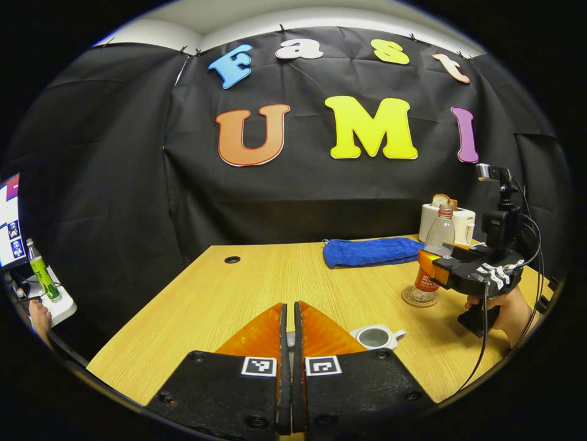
Could you check if the point at (292,301) is closer to the camera than 20 cm?
nope
Is the gap between the camera and the point at (434,202) smaller than 33 cm?
nope
From the point at (292,301), how far is the point at (320,215)? Tell me briefly.
Just about 39.6 cm.
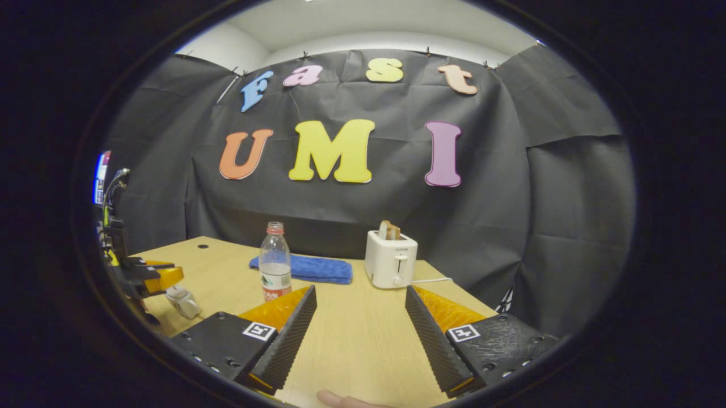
Could you check if the point at (430,256) is closer to the camera than 33 cm?
nope
Is the gap between the camera and the point at (454,227) smaller than 40 cm?
nope
From the point at (362,92), how far is the point at (218,152)? Tell me briefly.
Just about 92.8 cm.
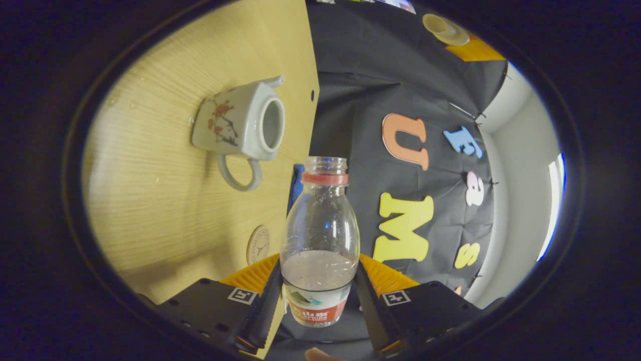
Could you check if the point at (418,147) is closer to the camera than 40 cm?
nope
Is the gap between the camera and the point at (419,95) smaller than 60 cm?
nope
From the point at (424,93), how far is the point at (419,95)? Tell me briefly.
Just about 7.8 cm.
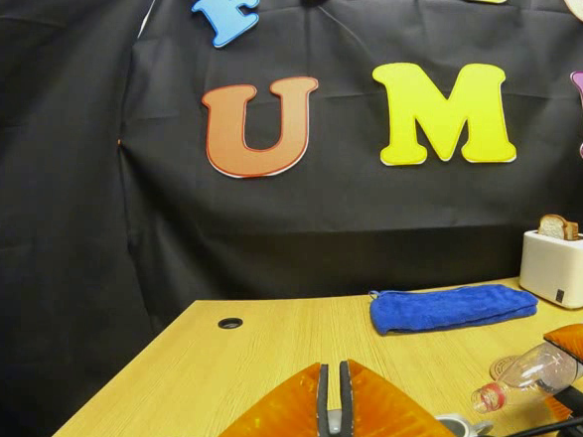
Could you check if the point at (546,155) is closer to the camera than 30 cm?
nope
Is the gap between the camera and the point at (403,364) smaller than 80 cm?
yep
From the point at (179,397), how far is the point at (544,203)? Tell me briefly.
Just about 88.3 cm.
